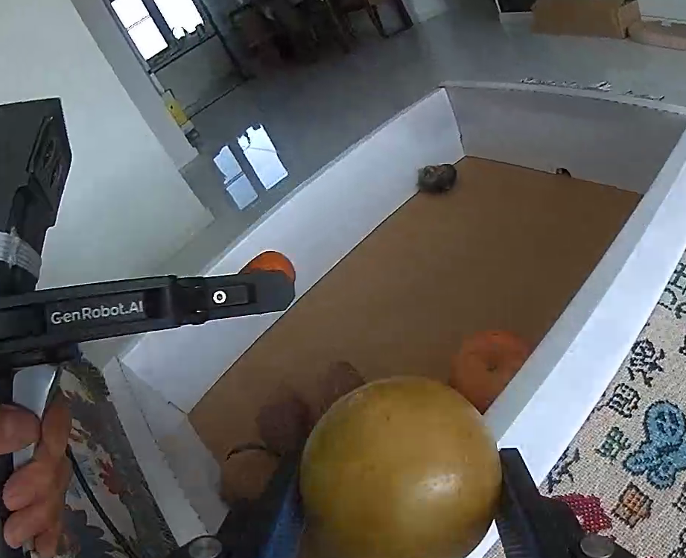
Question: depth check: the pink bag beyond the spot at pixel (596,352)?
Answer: Not visible

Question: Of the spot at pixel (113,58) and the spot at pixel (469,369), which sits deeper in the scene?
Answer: The spot at pixel (113,58)

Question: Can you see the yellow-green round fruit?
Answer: Yes

